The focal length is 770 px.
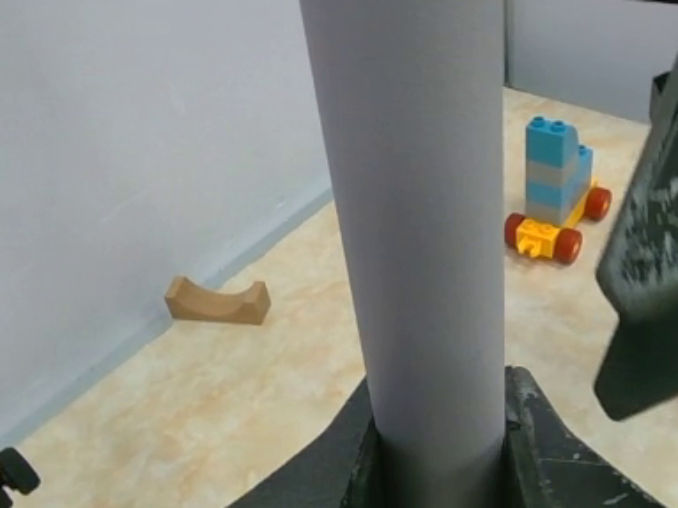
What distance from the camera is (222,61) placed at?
633 mm

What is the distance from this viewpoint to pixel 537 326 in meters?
0.561

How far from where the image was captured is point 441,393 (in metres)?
0.094

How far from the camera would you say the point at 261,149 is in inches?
27.15

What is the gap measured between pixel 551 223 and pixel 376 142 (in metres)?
0.565

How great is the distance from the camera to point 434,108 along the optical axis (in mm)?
72

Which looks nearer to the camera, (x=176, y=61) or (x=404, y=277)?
(x=404, y=277)

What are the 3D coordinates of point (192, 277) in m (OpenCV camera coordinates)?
(-0.120, 0.020, 0.667)

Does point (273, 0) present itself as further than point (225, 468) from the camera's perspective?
Yes

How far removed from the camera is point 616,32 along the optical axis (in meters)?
0.784

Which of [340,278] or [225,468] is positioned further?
[340,278]

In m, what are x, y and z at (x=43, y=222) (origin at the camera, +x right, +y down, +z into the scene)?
(-0.201, -0.021, 0.563)

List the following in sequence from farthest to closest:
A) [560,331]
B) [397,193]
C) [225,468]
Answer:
[560,331], [225,468], [397,193]

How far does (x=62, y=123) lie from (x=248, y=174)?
0.175 metres

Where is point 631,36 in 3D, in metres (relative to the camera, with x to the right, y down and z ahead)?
(0.307, -0.229, 0.778)

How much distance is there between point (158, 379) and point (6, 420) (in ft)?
0.353

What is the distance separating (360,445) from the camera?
103mm

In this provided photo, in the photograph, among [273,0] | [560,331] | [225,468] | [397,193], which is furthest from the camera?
[273,0]

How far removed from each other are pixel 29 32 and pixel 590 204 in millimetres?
436

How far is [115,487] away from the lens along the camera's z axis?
1.690 feet

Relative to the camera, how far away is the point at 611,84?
819 mm

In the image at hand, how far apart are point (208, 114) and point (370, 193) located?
1.900 feet
